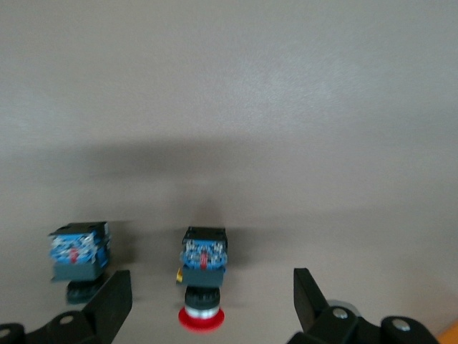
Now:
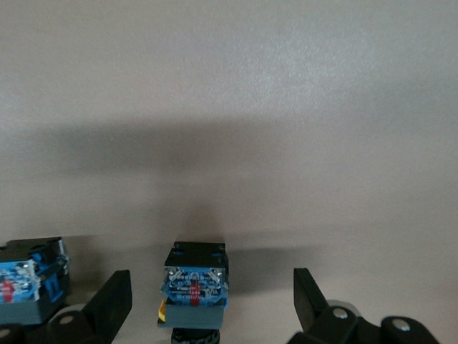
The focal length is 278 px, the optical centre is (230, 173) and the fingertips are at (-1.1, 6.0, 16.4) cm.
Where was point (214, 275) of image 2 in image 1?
[217, 247]
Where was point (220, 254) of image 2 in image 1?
[221, 234]
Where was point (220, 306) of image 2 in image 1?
[221, 270]
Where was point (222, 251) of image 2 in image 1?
[223, 232]
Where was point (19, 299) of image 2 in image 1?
[81, 262]
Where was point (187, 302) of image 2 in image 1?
[198, 267]
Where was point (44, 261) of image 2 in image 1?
[97, 236]
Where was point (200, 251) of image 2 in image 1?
[207, 231]
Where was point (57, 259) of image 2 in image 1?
[104, 236]
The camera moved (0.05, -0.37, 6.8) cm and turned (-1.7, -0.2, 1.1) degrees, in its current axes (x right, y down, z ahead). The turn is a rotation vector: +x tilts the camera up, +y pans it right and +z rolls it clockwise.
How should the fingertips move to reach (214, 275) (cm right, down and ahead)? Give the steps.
In image 1: (217, 247)
Lens distortion: small
With the camera's turn undone = (217, 247) rotated by (1.7, 0.2, -1.1) degrees = (219, 238)
Disparity in y = 238 − 275 = -37 px
Pixels from centre = 238 − 173 = 65 px
Depth = (focal length × move down − pixels from centre × move ahead) / disparity = (278 × (-0.37) − 65 × 6.8) / (-37) = (-102.86 − 442) / (-37) = -544.86 / (-37) = 14.7 cm
Right of the camera = (x − centre x) × depth / focal length = (214 − 230) × 14.7 / 278 = -0.8 cm
Down from the camera = (y − centre y) × depth / focal length = (275 − 173) × 14.7 / 278 = 5.4 cm
Offset = (right, down, depth) − fingertips = (-0.8, 5.4, 14.7) − (-1.1, 6.0, 16.4) = (0.3, -0.6, -1.7) cm
If I closed now, would that point be between the fingertips? yes
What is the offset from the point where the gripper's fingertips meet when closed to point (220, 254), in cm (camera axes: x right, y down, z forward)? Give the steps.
In image 1: (221, 234)
Lens distortion: small
With the camera's turn undone = (221, 234) rotated by (1.7, 0.2, -1.1) degrees = (223, 226)
Disparity in y = 226 − 254 = -28 px
Pixels from centre = 226 − 173 = 53 px
Depth = (focal length × move down − pixels from centre × move ahead) / disparity = (278 × (-0.37) − 53 × 6.8) / (-28) = (-102.86 − 360.4) / (-28) = -463.26 / (-28) = 16.5 cm
Right of the camera = (x − centre x) × depth / focal length = (220 − 230) × 16.5 / 278 = -0.6 cm
Down from the camera = (y − centre y) × depth / focal length = (254 − 173) × 16.5 / 278 = 4.8 cm
Offset = (right, down, depth) − fingertips = (-0.6, 4.8, 16.5) − (-1.1, 6.0, 16.4) = (0.5, -1.2, 0.1) cm
If I closed now, would that point be between the fingertips? maybe
